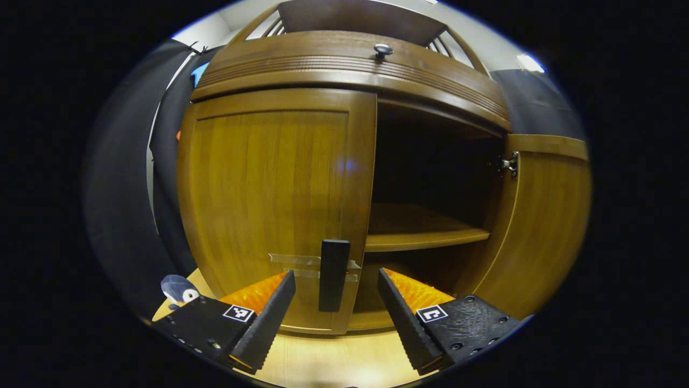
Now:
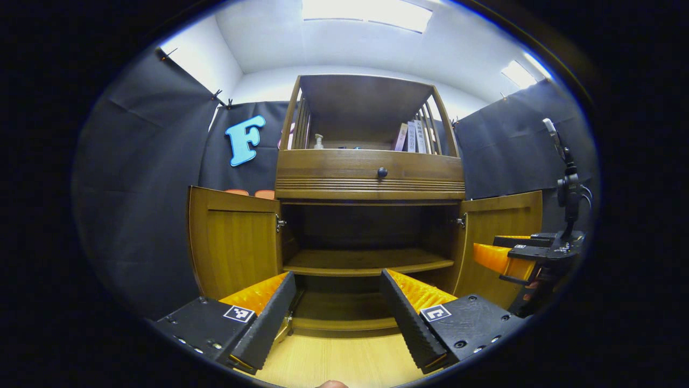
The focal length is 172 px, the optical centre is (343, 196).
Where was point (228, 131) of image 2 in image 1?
[194, 72]
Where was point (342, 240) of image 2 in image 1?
hidden
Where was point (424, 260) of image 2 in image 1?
[445, 224]
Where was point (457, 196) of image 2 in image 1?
[502, 123]
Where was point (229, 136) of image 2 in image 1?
[194, 76]
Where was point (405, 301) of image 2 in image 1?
on the gripper
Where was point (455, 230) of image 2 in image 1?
[497, 180]
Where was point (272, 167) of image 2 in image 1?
hidden
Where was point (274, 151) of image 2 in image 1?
hidden
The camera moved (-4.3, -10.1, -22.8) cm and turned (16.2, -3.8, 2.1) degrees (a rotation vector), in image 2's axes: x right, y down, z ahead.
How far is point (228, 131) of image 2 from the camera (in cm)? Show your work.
Match in image 1: (194, 72)
Lens distortion: too large to triangulate
Depth by eye ≈ 81.0 cm
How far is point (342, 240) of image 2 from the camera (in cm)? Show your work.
Match in image 1: hidden, so can't triangulate
Depth by eye ≈ 74.6 cm
